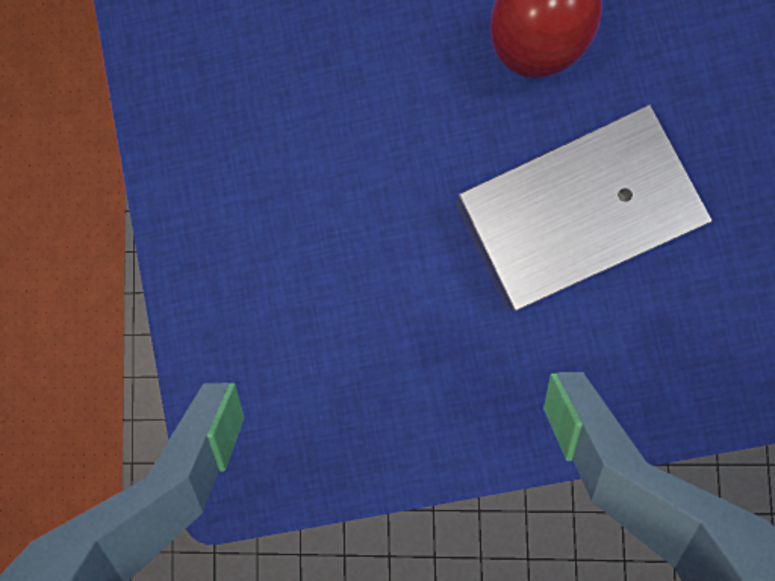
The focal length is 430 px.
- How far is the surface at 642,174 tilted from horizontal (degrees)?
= 0
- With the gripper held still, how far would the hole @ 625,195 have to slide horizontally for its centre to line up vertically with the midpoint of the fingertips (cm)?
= 11
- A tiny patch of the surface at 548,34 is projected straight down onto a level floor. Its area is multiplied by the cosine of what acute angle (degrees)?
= 48
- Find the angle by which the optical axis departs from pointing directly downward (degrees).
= 6
